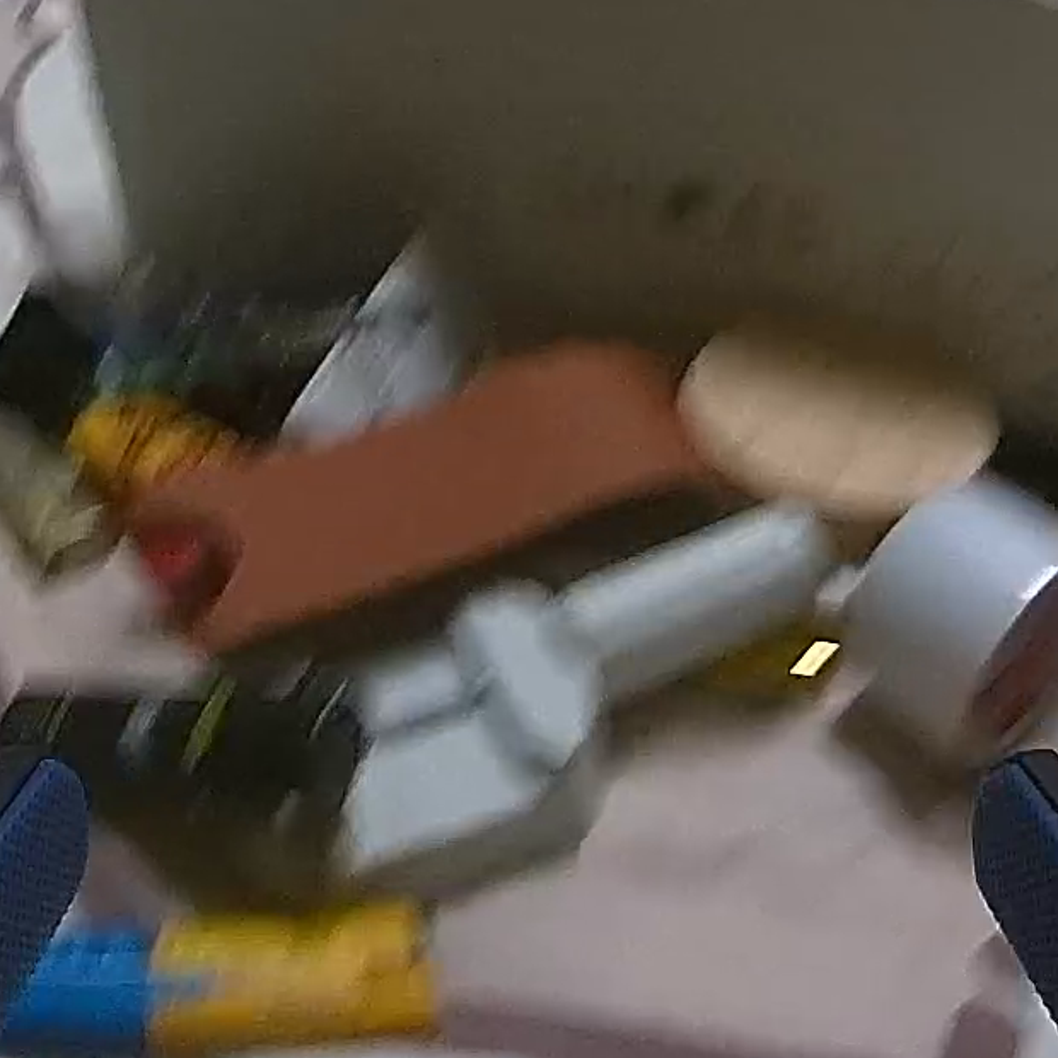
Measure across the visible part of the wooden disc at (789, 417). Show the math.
Actual size ≈ 6.4 cm
Endpoints: (680, 387), (977, 469)
Size in the image = sqrt((977 - 680)^2 + (469 - 387)^2) = 308 px
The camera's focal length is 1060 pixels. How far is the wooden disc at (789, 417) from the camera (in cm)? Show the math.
Distance = focal length * actual size / size in the image = 1060 * 6.4 / 308 = 22.0 cm
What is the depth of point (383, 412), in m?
0.222
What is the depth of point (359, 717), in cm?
14.3
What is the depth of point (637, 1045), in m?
0.130
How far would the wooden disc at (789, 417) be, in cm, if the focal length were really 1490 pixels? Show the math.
Distance = focal length * actual size / size in the image = 1490 * 6.4 / 308 = 31.0 cm
